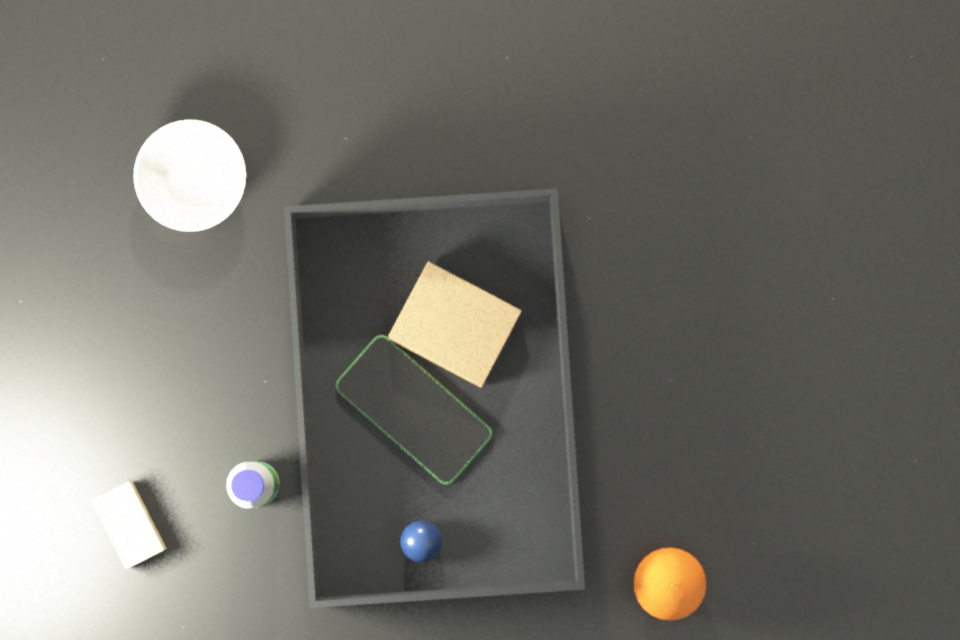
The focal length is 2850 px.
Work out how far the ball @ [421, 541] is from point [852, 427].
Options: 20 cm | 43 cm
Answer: 43 cm
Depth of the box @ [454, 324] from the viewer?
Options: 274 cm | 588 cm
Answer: 274 cm
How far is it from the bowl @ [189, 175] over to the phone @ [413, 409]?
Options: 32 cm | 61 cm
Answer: 32 cm
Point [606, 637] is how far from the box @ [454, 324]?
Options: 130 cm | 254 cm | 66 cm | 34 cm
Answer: 34 cm
